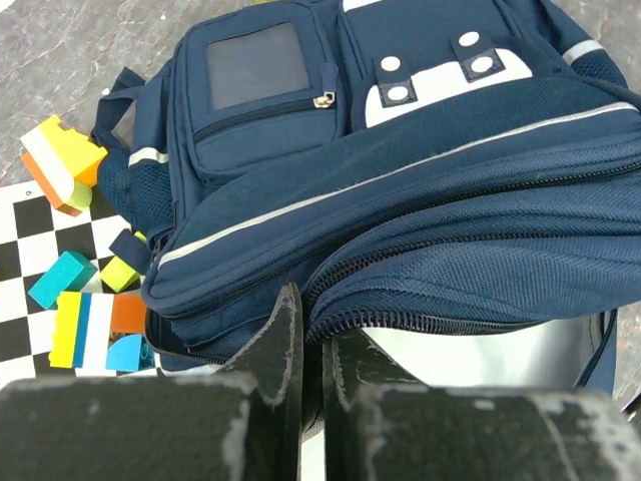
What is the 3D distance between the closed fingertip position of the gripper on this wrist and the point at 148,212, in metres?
0.260

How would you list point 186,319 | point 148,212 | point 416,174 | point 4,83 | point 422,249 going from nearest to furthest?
point 422,249 → point 416,174 → point 186,319 → point 148,212 → point 4,83

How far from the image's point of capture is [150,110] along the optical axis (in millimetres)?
378

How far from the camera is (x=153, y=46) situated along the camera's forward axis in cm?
44.4

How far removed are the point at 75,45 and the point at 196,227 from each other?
0.391 metres

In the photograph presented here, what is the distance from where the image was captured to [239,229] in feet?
0.549

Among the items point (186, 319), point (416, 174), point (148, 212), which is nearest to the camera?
point (416, 174)

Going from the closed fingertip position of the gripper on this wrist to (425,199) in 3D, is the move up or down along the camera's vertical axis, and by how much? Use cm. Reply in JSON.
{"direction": "up", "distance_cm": 3.2}

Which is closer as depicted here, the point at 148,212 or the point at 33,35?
the point at 148,212

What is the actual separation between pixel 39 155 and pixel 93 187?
0.052 m

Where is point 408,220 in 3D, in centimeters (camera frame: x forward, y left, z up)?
(12.8, -2.6, 0.6)

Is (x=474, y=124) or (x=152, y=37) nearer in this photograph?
(x=474, y=124)

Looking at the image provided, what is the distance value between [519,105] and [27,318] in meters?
0.442

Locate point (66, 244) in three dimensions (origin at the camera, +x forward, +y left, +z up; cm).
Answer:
(41.2, 24.3, -0.3)

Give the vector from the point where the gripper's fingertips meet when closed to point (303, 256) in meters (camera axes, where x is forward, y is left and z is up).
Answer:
(0.004, 0.004, 0.013)

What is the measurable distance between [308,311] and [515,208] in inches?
2.60

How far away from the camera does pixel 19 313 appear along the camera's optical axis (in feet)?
1.320

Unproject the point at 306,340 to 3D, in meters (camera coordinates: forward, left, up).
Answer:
(0.099, 0.003, -0.023)

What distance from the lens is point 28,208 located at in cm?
41.9

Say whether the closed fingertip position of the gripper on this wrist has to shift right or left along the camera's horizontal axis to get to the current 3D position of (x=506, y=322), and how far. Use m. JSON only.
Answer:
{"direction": "right", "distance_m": 0.052}

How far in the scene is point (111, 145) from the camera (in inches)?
15.78

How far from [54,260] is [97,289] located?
0.173 ft

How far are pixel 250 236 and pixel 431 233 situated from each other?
7.0 centimetres

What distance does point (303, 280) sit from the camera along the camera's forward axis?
0.510 feet

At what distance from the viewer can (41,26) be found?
451mm

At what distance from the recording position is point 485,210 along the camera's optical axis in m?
0.125

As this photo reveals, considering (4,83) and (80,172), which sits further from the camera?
(4,83)
